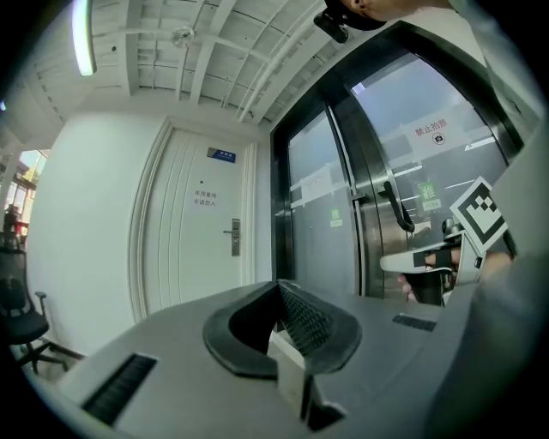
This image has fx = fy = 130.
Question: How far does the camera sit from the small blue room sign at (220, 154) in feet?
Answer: 3.8ft

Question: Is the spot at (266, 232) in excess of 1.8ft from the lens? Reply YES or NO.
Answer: YES

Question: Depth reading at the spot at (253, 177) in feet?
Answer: 4.2ft

